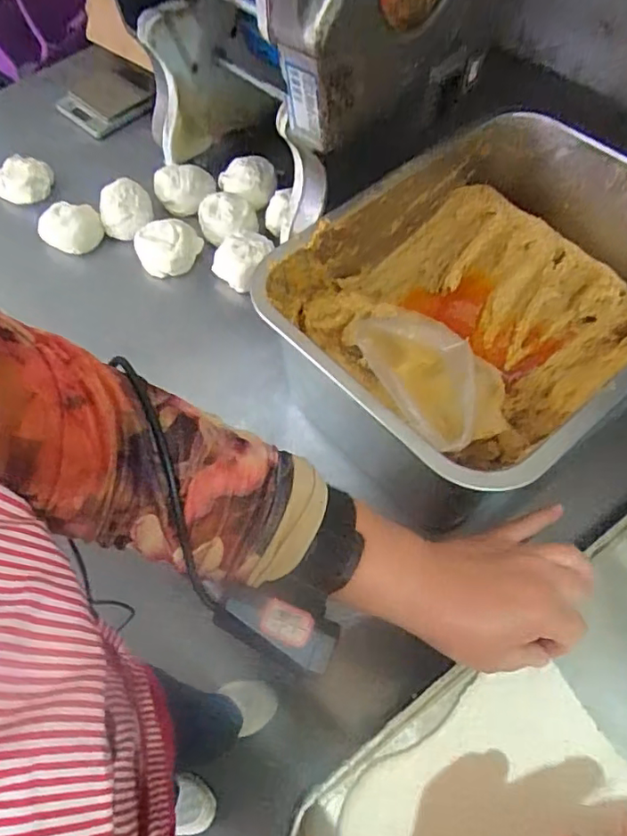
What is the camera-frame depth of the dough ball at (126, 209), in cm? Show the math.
Edges: (126, 177), (126, 241)
Actual size across the view ~ 7.8 cm
Size in pixels = 241 - 177 = 64 px
Focal length ~ 560 px
Depth = focal length * actual size / size in pixels = 560 * 7.8 / 64 = 68.2 cm
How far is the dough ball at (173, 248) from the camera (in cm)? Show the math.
Edges: (133, 246), (203, 246)
Actual size across the view ~ 8.2 cm
Size in pixels = 203 - 133 = 70 px
Depth = focal length * actual size / size in pixels = 560 * 8.2 / 70 = 65.6 cm
